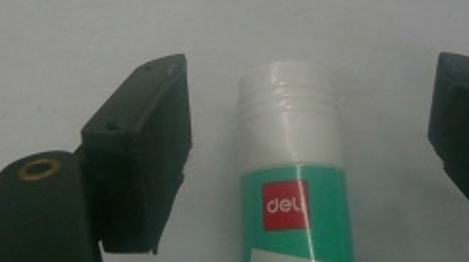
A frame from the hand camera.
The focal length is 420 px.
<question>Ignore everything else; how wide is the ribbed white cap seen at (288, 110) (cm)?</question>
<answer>Approx. 2.3 cm</answer>
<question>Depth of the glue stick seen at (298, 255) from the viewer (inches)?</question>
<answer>Approx. 3.2 in</answer>
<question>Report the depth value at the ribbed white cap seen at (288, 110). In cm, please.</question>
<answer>Approx. 9.6 cm</answer>
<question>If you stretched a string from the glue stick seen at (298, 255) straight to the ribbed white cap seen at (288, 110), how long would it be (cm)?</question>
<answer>Approx. 3.1 cm</answer>
